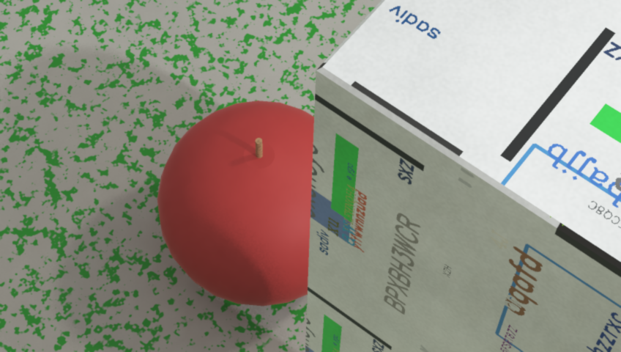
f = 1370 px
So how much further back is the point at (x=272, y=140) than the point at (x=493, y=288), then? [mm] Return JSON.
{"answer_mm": 253}

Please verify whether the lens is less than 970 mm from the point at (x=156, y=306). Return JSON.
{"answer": true}

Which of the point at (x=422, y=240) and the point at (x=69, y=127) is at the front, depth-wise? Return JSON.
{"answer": "point at (x=422, y=240)"}

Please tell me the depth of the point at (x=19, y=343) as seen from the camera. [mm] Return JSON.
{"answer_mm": 543}

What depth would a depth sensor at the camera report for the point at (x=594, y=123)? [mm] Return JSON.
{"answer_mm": 231}

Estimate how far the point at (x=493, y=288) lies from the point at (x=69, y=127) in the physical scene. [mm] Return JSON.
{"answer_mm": 369}

